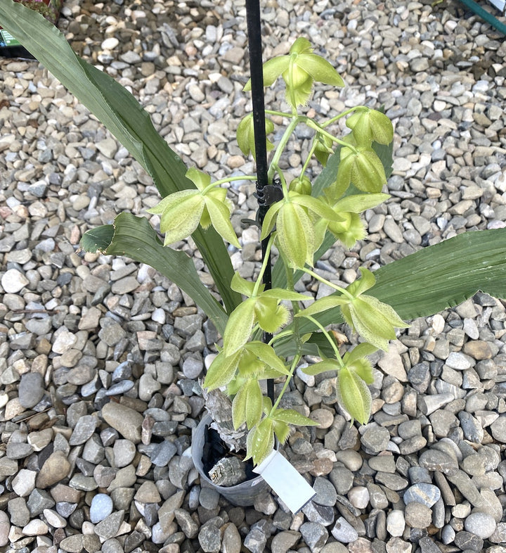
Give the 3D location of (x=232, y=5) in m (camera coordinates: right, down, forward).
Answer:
(-0.09, -1.18, 2.25)

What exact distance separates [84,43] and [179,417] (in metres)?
1.65

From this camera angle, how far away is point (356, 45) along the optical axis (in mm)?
2078

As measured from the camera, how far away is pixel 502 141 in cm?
172

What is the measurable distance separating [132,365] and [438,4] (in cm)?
199

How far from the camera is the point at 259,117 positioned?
55 centimetres

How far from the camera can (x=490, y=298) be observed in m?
1.36

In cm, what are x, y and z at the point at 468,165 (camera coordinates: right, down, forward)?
(70, -36, 168)

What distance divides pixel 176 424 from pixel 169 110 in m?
1.20

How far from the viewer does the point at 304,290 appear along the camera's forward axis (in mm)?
1421

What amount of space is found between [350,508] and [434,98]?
57.0 inches

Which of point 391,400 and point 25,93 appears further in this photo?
point 25,93

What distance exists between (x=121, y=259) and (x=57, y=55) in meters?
0.82

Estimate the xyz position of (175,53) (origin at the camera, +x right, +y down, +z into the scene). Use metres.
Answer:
(-0.32, -0.91, 2.10)

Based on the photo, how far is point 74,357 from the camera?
4.25 feet

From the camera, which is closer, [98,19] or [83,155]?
[83,155]

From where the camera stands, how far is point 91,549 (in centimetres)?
102

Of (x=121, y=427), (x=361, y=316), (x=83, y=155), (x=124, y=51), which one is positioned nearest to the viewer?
(x=361, y=316)

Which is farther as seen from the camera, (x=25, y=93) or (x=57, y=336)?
(x=25, y=93)

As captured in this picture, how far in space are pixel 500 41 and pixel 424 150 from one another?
0.73 meters

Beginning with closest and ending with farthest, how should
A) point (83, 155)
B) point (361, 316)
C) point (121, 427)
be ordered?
1. point (361, 316)
2. point (121, 427)
3. point (83, 155)

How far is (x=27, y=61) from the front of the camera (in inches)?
81.3

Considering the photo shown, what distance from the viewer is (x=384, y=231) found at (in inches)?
60.9
